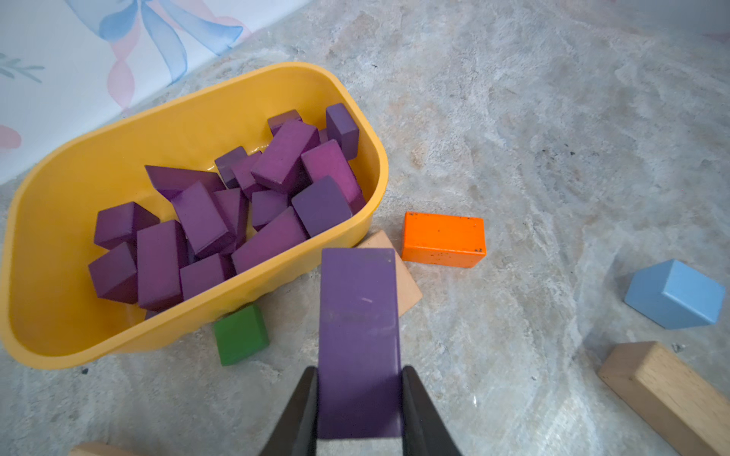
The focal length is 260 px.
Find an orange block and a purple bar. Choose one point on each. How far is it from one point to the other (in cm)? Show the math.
Orange block: pixel (442, 239), depth ≈ 18.9 cm
Purple bar: pixel (358, 412), depth ≈ 8.6 cm
Difference across the image ≈ 7.9 cm
Depth difference = 18.9 - 8.6 = 10.3 cm
Distance = √(difference across the image² + depth difference²) = √(7.9² + 10.3²) = 13.0 cm
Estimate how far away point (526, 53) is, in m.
0.309
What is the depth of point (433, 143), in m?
0.260
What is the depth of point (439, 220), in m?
0.195
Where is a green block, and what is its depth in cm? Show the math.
Location: (242, 338)
Edge pixels: (229, 315), (250, 355)
Apparent size = √((250 - 229)² + (355 - 315)²) = 45 px
Real size ≈ 3.1 cm
Distance from the camera = focal length · real size / apparent size = 260 · 3.1 / 45 = 17.9 cm
